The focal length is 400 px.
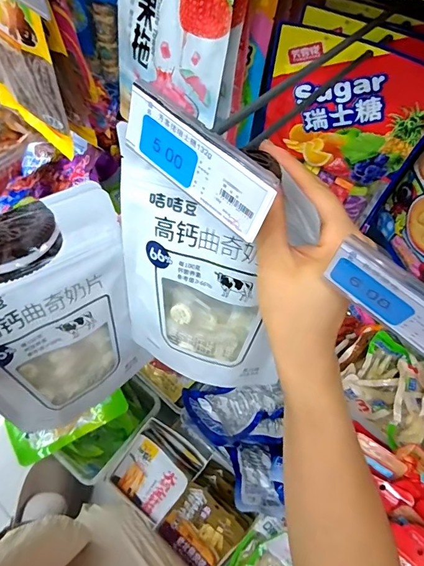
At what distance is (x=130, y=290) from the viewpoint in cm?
37.0

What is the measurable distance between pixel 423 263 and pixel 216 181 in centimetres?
35.4

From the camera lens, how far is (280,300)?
25.1 centimetres

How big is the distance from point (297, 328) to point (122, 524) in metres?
0.450

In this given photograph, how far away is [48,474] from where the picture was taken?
27.66 inches

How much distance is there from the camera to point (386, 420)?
581 millimetres

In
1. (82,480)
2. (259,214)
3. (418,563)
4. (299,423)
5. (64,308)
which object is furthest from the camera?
(82,480)

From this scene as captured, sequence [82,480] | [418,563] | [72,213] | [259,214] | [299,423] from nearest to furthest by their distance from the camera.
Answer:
[259,214], [299,423], [72,213], [418,563], [82,480]

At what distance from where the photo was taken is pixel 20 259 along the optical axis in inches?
11.74

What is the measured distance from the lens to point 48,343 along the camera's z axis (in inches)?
13.58

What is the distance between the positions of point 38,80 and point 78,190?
25.3 cm

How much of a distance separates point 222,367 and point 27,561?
28.5 cm

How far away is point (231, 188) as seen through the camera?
22.1cm

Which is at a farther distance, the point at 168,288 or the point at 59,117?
the point at 59,117

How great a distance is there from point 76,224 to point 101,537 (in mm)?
433

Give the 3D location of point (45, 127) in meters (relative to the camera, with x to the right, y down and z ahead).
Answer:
(-0.225, -0.209, 0.543)

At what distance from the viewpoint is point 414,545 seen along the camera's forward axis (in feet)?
1.528

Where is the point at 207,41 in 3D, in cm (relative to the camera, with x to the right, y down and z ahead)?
(-0.4, -22.4, 37.5)

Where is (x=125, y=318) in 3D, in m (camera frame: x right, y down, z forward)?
(-0.084, 0.034, 0.395)

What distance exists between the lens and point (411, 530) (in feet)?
1.538

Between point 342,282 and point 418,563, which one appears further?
point 418,563

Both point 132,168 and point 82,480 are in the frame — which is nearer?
point 132,168

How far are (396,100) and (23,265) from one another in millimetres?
360
